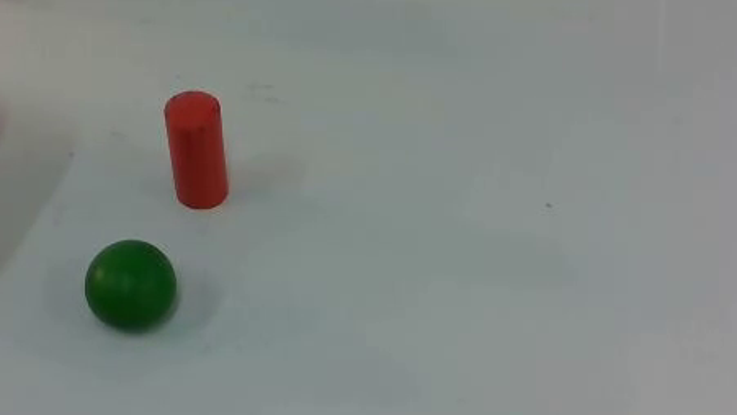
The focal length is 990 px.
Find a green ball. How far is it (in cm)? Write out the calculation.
Position in the image: (131, 280)
Edges: (85, 285), (175, 285)
Size in pixels = 175 - 85 = 90 px
Physical size ≈ 4.3 cm
Distance = focal length * physical size / size in pixels = 990 * 4.3 / 90 = 47.3 cm
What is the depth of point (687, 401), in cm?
45.7
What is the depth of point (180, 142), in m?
0.513
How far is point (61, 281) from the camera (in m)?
0.517
